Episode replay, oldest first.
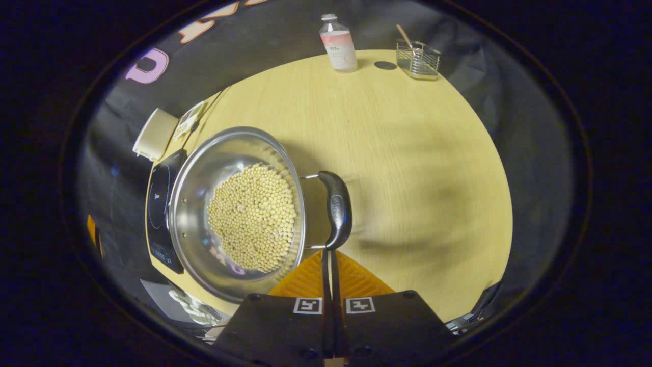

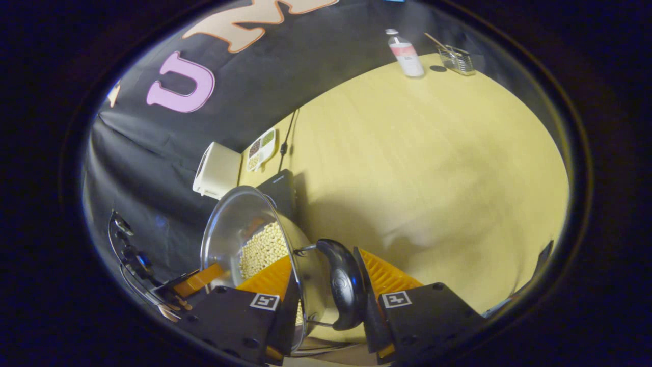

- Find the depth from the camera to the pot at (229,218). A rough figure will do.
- 229 mm.
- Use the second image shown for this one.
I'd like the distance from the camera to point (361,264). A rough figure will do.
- Roughly 109 mm.
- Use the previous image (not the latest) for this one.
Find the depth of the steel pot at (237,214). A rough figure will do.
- It's 233 mm away.
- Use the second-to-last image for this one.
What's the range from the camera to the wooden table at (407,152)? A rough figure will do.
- Close to 202 mm.
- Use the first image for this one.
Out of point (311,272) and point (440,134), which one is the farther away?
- Probably point (440,134).
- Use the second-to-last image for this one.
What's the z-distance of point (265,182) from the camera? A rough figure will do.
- Around 233 mm.
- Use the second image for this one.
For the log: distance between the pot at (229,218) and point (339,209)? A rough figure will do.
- About 200 mm.
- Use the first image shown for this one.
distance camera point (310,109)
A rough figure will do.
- Roughly 264 mm from the viewpoint.
